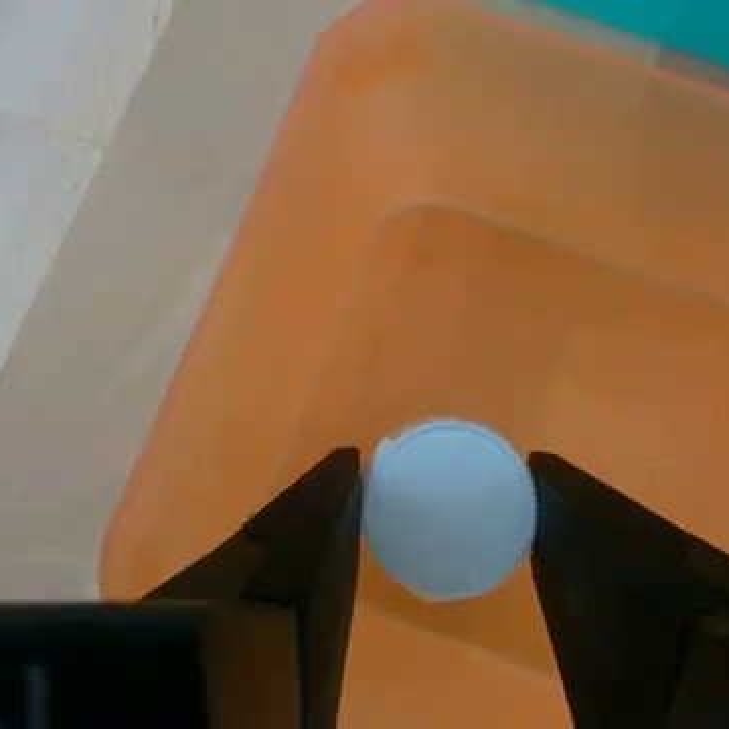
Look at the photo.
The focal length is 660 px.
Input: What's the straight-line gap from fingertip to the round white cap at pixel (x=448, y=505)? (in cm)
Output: 1.1
